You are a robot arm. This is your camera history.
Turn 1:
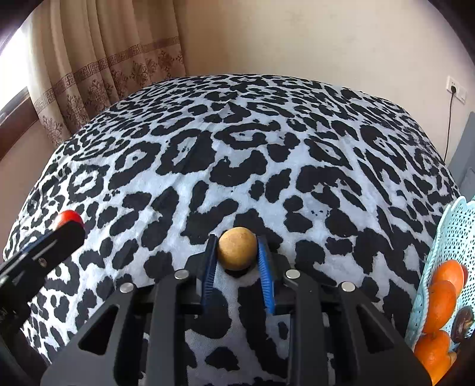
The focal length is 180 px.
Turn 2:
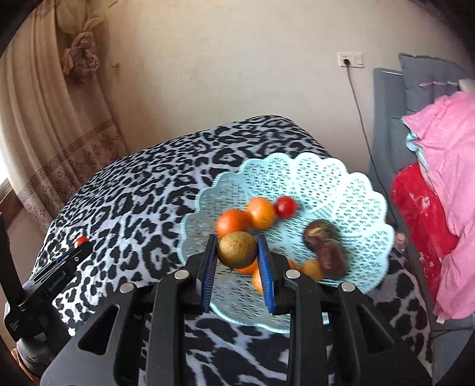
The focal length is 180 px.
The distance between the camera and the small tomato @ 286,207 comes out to 21.7cm.
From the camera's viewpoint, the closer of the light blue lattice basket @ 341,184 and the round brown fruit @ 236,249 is the round brown fruit.
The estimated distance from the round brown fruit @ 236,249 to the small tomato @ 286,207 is 12.7cm.
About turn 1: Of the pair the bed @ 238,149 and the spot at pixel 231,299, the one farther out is the bed @ 238,149.
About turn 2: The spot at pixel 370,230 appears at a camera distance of 14.7cm.
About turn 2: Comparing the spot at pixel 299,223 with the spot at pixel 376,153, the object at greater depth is the spot at pixel 376,153.
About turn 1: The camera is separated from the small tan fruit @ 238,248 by 10.8cm.
